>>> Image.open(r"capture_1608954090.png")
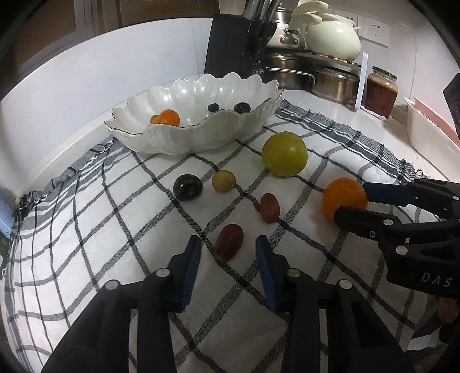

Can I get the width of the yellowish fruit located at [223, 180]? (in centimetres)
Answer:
2.4cm
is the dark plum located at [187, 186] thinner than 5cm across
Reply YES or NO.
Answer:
YES
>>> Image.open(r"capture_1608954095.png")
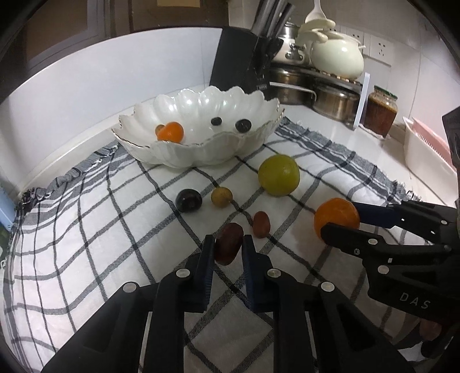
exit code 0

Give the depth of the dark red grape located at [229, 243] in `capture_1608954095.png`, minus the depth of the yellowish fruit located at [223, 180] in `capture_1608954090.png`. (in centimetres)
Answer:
-5.4cm
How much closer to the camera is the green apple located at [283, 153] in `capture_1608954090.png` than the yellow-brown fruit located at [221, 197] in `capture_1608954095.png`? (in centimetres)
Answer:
2.8cm
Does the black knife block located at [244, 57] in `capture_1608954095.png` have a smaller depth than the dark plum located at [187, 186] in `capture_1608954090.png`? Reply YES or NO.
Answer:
NO
